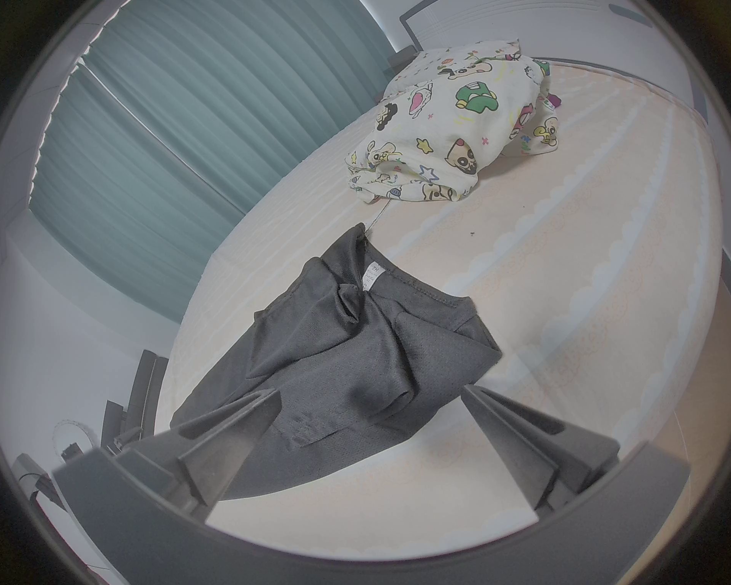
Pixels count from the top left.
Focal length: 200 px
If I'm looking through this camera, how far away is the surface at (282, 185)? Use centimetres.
~86.2 cm.
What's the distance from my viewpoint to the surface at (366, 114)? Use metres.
~0.887 m.
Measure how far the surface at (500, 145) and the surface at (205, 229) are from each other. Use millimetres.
~1949 mm.
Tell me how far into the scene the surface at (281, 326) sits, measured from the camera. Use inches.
~8.9 in.
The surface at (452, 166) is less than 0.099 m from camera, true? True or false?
False.
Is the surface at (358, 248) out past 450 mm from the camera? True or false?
False.
